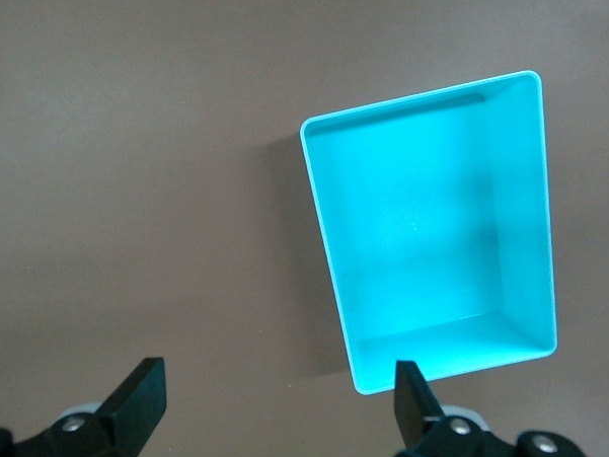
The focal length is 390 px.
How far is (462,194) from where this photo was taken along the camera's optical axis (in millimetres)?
501

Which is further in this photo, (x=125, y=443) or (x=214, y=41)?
(x=214, y=41)

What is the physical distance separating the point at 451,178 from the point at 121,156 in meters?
0.414

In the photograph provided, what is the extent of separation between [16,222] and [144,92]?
0.775ft

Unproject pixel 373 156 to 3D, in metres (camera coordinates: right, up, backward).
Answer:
(0.086, 0.090, -0.487)

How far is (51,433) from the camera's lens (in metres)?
0.103

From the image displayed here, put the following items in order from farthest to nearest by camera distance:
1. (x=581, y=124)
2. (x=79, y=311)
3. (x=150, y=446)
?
(x=150, y=446), (x=79, y=311), (x=581, y=124)

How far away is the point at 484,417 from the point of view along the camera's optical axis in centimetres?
58.5

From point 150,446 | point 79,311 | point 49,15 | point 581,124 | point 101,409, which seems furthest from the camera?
point 150,446

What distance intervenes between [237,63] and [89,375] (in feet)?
1.543

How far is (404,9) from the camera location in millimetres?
448

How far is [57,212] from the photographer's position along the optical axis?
19.56 inches

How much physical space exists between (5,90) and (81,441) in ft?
1.686

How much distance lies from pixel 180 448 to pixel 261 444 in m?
0.122

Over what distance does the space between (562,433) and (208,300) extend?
575mm

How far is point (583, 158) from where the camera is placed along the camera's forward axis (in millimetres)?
493

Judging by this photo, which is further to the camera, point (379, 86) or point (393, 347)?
point (393, 347)

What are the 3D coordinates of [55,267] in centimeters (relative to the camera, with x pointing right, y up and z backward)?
(-32.7, -5.0, -51.4)

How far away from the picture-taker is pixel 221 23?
44.8cm

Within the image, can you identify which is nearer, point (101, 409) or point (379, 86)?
point (101, 409)

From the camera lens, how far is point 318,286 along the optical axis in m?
0.528

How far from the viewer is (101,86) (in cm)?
46.2

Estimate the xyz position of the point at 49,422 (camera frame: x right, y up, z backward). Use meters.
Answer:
(-0.371, -0.281, -0.571)
